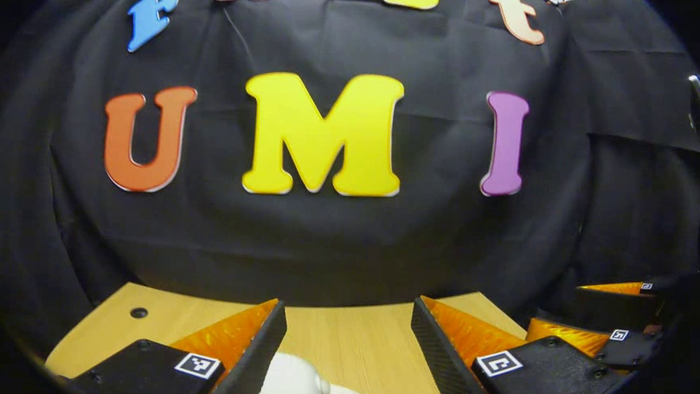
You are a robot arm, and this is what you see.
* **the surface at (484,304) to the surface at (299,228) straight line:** 21.5 in
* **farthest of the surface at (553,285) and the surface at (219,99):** the surface at (553,285)
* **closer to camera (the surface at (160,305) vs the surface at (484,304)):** the surface at (160,305)
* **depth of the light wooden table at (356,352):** 16.8 in
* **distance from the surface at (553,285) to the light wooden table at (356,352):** 27.2 in
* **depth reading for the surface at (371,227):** 21.8 in
